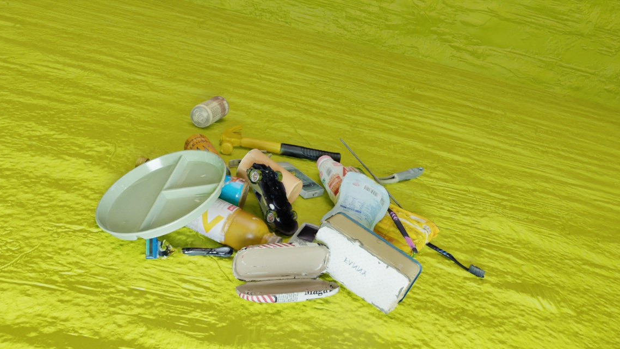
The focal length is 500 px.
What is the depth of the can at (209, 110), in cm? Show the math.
Edges: (191, 120), (228, 103)
True size ≈ 10.5 cm
Size in pixels = √((228 - 191)² + (120 - 103)²) = 41 px
Distance from the camera = focal length · true size / size in pixels = 500 · 10.5 / 41 = 128.0 cm
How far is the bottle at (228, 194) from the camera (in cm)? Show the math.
Edges: (140, 157), (246, 199)
True size ≈ 21.7 cm
Size in pixels = √((246 - 140)² + (199 - 157)²) = 114 px
Distance from the camera = focal length · true size / size in pixels = 500 · 21.7 / 114 = 95.2 cm
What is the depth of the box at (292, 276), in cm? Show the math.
Edges: (235, 291), (337, 284)
True size ≈ 15.5 cm
Size in pixels = √((337 - 235)² + (291 - 284)²) = 102 px
Distance from the camera = focal length · true size / size in pixels = 500 · 15.5 / 102 = 76.0 cm
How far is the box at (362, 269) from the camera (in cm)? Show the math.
Edges: (317, 232), (407, 292)
True size ≈ 17.5 cm
Size in pixels = √((407 - 317)² + (292 - 232)²) = 108 px
Distance from the camera = focal length · true size / size in pixels = 500 · 17.5 / 108 = 81.0 cm
